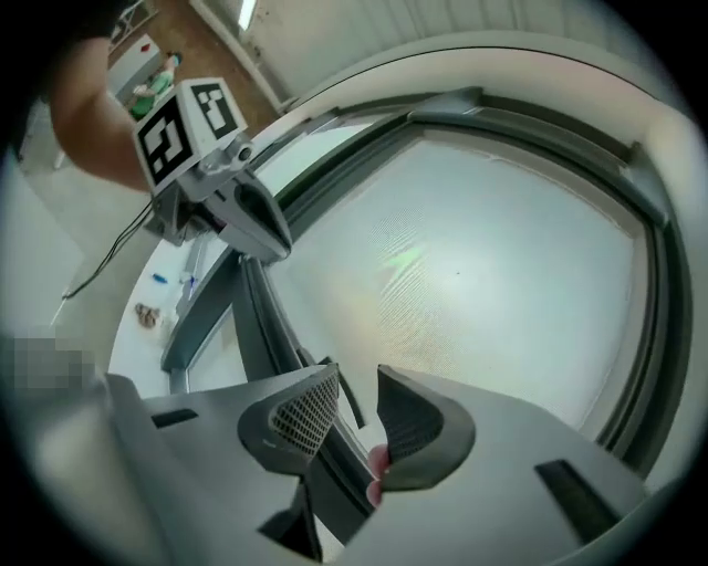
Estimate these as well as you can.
Prompt: Can you tell how far the bar at [266, 321] is from the camera?
A: 0.32m B: 0.20m
Response: A: 0.32m

Prompt: Can you tell how far pixel [426, 269] is from the camera?
A: 0.30m B: 0.64m
Response: A: 0.30m

Prompt: Can you tell how far pixel [417, 234] is from the camera?
A: 1.23m B: 0.52m C: 0.34m D: 0.80m
Response: C: 0.34m

Prompt: Can you tell how far pixel [485, 301] is from the camera?
A: 0.08m B: 0.14m C: 0.23m
Response: C: 0.23m

Prompt: Can you tell how far pixel [324, 168] is from the camera?
A: 0.44m B: 0.20m
Response: A: 0.44m

